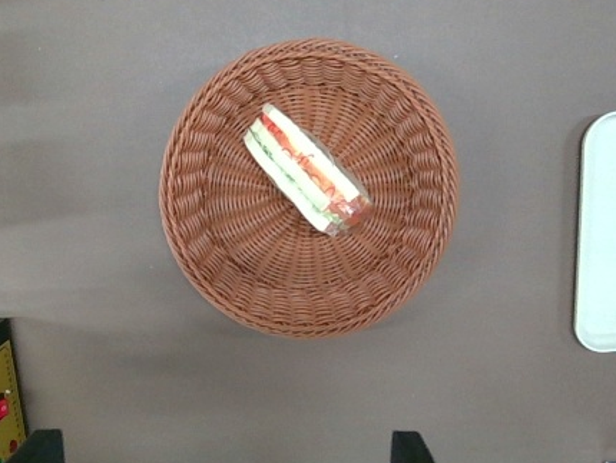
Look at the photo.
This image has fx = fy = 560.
<question>Is the distance from the camera to the sandwich at <305, 171> smaller than the distance from the camera to the basket at <241, 270>? (yes/no)</question>
<answer>Yes</answer>
<question>Let me know the depth of point <148, 17>. Say it as you would aloud.</question>
<answer>Fifty-seven centimetres</answer>
<question>From this vantage point, how far off is point <324, 346>? Say it as you would aloud.</question>
<answer>Sixty-four centimetres</answer>
<question>I'm wondering how far the basket at <241, 270> is from the sandwich at <305, 171>. Say it as you would aloud.</question>
<answer>Sixteen centimetres</answer>
<question>How far away does point <168, 283> sit from the point where this was shot? Say it as you would aloud.</question>
<answer>Sixty-two centimetres</answer>
<question>Has point <209, 430> got more than 100 centimetres of space between it and the camera? (yes/no)</question>
<answer>No</answer>
<question>How far is point <476, 132> from me, looking through this camera? Say it as you would aloud.</question>
<answer>Sixty centimetres</answer>
<question>How much distance separates the camera from point <128, 300>? Say it as you would aloud.</question>
<answer>Sixty-two centimetres</answer>
